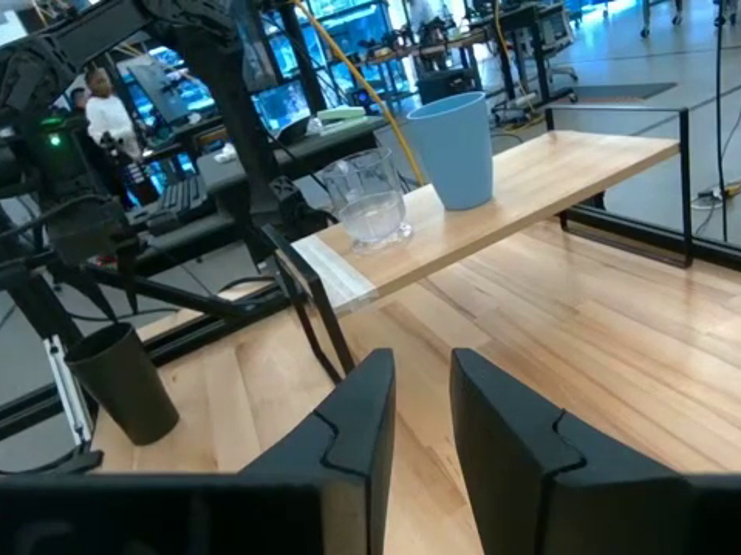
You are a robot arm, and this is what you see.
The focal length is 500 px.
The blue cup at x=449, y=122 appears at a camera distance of 18.7 in.
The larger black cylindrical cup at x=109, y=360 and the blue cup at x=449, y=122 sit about 16.8 in from each other.
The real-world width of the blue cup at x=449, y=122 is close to 2.8 in.
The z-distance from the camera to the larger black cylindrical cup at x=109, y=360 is 20.8 in.
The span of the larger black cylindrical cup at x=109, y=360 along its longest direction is 5.5 in.
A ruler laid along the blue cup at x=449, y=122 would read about 4.6 in.
